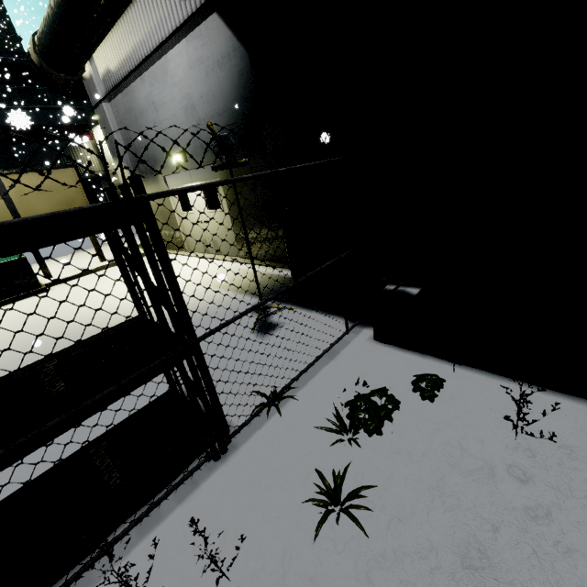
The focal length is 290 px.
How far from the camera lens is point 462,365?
300 centimetres

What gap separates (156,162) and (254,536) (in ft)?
32.9

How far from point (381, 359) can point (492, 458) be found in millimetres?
1338

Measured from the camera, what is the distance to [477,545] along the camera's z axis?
1.67m

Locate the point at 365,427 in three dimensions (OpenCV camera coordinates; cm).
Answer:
(59, 111, 242)

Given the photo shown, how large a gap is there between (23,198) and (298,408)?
15.3 metres

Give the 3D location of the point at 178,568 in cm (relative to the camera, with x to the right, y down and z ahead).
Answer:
(-72, 171, 183)

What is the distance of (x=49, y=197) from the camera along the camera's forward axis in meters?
12.6

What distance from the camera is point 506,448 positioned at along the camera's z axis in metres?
2.16

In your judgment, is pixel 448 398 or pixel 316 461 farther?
pixel 448 398

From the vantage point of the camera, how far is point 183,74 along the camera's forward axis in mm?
6770

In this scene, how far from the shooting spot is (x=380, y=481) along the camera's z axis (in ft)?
6.88

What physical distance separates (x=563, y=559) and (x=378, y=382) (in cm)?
162

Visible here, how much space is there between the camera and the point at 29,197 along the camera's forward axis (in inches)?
479

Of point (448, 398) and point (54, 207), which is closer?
point (448, 398)

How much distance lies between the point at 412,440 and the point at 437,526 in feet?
2.00

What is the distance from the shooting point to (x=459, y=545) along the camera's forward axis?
5.54ft

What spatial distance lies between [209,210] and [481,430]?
801 cm

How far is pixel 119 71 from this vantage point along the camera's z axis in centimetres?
845

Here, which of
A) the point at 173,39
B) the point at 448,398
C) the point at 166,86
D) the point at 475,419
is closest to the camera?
the point at 475,419

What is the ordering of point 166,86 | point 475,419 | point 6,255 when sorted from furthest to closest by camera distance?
point 166,86, point 475,419, point 6,255

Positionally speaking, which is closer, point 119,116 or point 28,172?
point 119,116

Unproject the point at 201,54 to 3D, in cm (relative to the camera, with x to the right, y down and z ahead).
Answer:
(-194, -503, 618)
